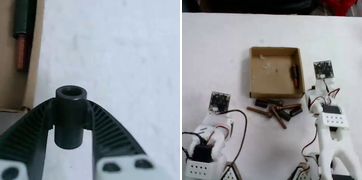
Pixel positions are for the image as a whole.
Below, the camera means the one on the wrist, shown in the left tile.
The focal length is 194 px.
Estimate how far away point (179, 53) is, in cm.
20.7
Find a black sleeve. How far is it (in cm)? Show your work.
Location: (70, 117)
Opposite edges: (72, 85), (72, 149)
Apparent size = 149 - 85 = 64 px
Actual size ~ 4.2 cm
Distance from the camera = focal length * actual size / apparent size = 194 * 4.2 / 64 = 12.7 cm
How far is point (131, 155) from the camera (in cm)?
8.3
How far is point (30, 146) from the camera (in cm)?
8.9
